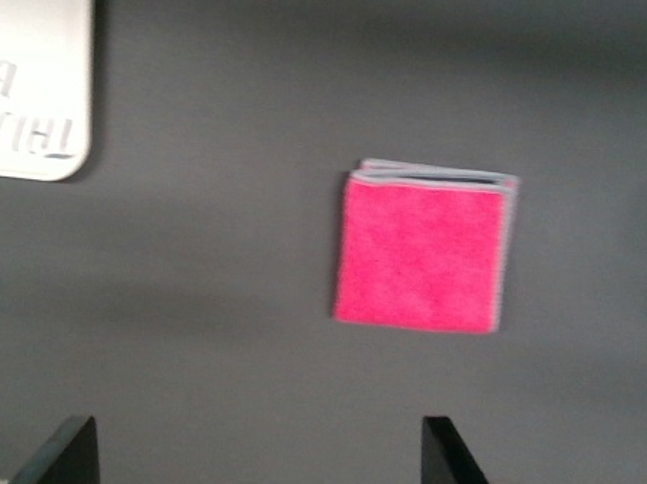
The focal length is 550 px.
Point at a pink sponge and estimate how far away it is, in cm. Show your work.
Pixel: (425, 245)
Edges: (343, 238), (504, 257)
Size in pixels = √((504 − 343)² + (257 − 238)²) = 162 px
True size ≈ 11.9 cm
Depth = focal length × true size / size in pixels = 550 × 11.9 / 162 = 40.4 cm
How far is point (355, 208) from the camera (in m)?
0.402
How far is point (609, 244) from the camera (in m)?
0.411
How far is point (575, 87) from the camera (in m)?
0.389
